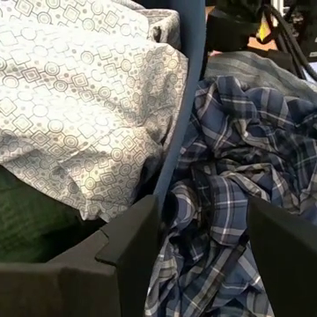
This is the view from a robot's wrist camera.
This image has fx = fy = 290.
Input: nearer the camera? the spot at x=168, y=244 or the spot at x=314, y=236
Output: the spot at x=314, y=236
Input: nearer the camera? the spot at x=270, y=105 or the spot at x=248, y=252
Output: the spot at x=248, y=252
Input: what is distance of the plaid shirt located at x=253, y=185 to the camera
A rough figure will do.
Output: 9 inches
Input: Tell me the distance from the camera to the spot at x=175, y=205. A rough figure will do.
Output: 9 inches
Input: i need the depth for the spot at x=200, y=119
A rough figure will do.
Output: 10 inches
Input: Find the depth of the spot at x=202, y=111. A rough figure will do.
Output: 10 inches
